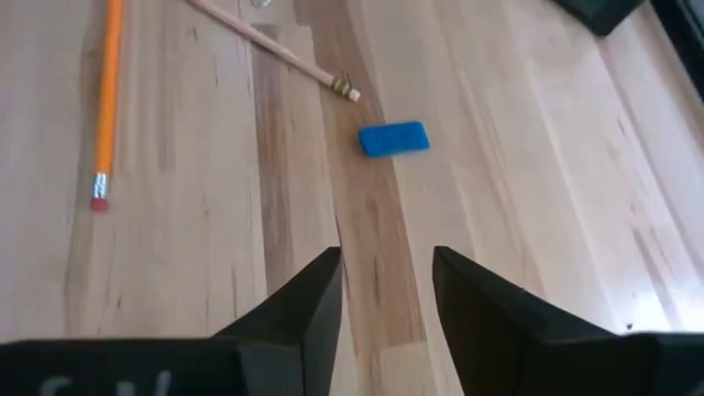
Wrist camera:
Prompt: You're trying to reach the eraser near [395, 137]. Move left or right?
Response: right

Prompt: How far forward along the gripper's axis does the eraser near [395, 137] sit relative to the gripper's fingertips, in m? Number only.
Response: 0.145

